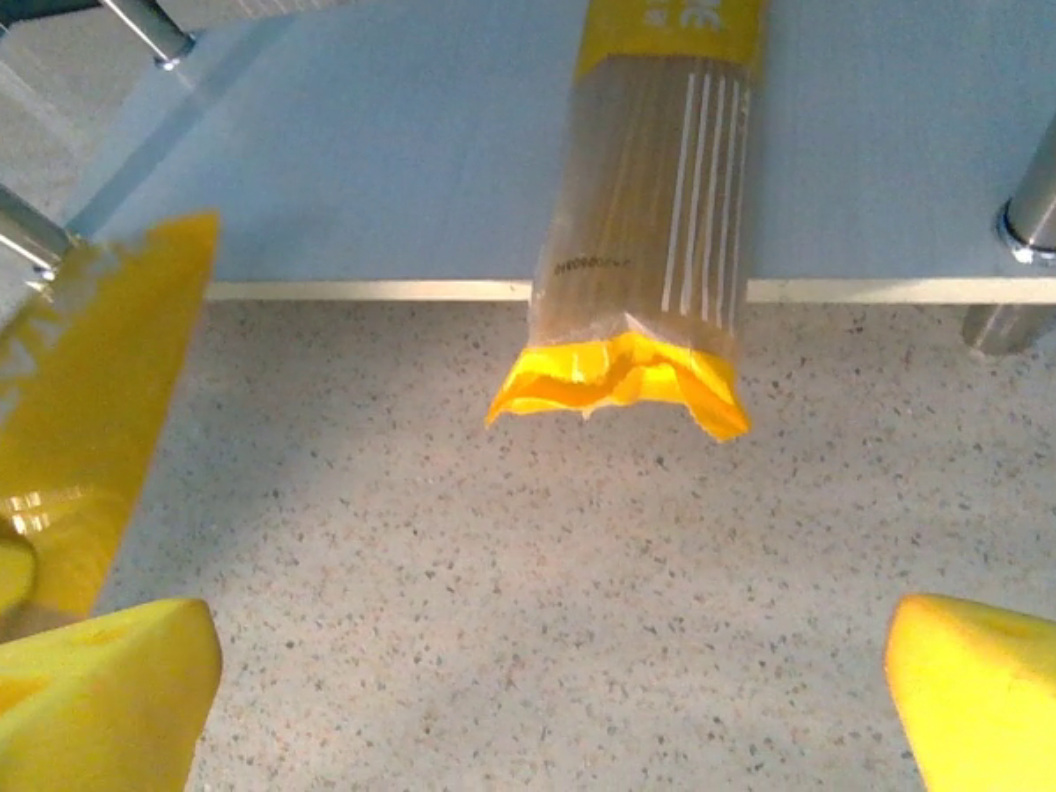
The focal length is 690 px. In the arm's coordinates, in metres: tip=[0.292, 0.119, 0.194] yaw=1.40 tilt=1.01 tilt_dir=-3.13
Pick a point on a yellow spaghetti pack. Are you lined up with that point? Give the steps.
Yellow spaghetti pack: at (636, 303)
Spot straight below the gripper: (689, 719)
Gap right in the picture ~ 0.006 m (measured parallel to the ground, though from here the point appears left of the landing spot)
Gap up in the picture ~ 0.110 m
Picture right, in the arm's axes = (cos(yaw), sin(yaw)) = (cos(1.40), sin(1.40)) = (0.170, 0.985)
Picture up, in the arm's axes = (-sin(yaw), cos(yaw)) = (-0.985, 0.170)
Move = gap right * picture right + gap up * picture up = 0.006 * (0.170, 0.985) + 0.110 * (-0.985, 0.170) = (-0.107, 0.025) m
Target = tip + move = (0.292, 0.119) + (-0.107, 0.025) = (0.185, 0.144) m
Distance to move = sqrt((-0.107)**2 + 0.025**2) = 0.110 m
Lined up (within 0.02 m)? 0.110 >= 0.02, so no
